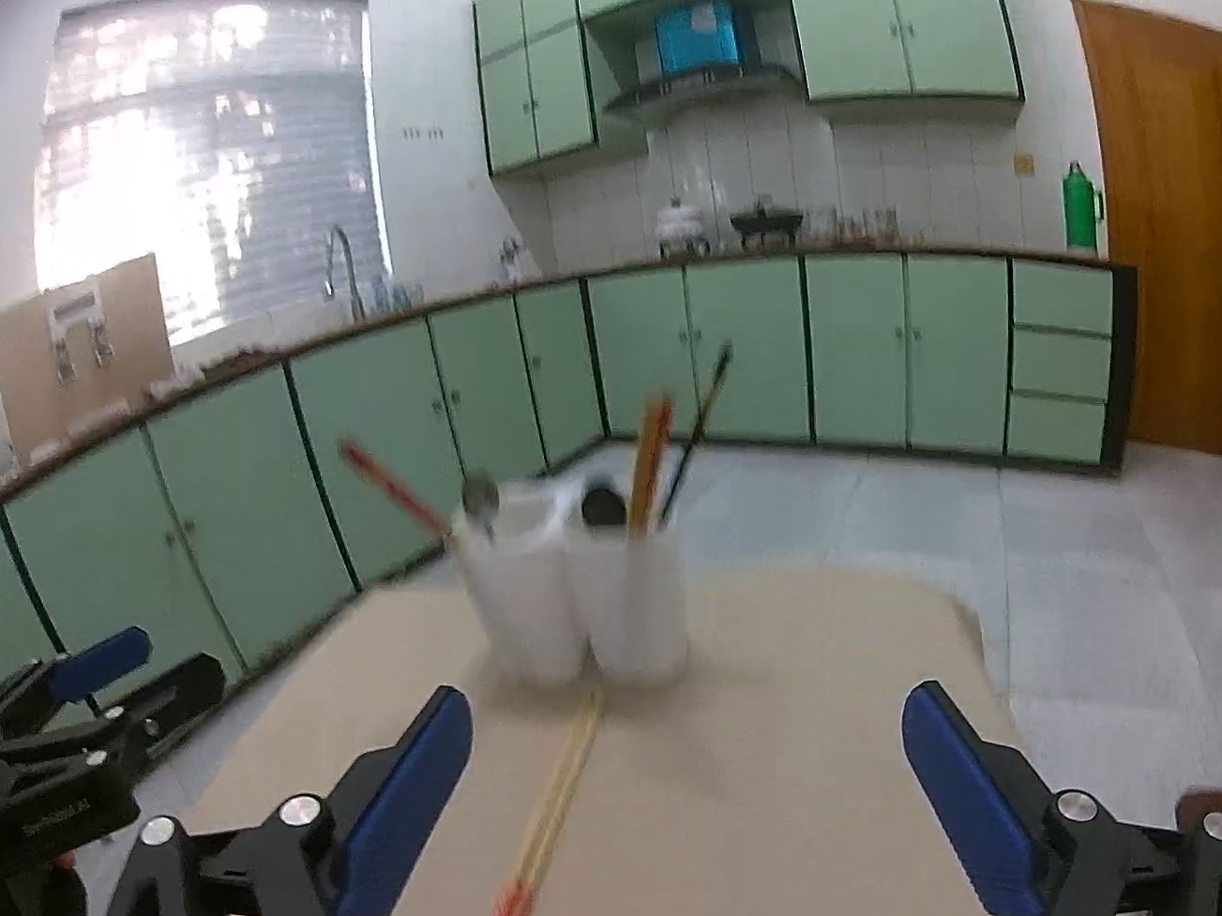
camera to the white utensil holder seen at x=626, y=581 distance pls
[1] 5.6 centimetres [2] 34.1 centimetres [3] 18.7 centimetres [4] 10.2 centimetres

[2] 34.1 centimetres

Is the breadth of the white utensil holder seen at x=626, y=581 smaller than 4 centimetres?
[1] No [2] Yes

[1] No

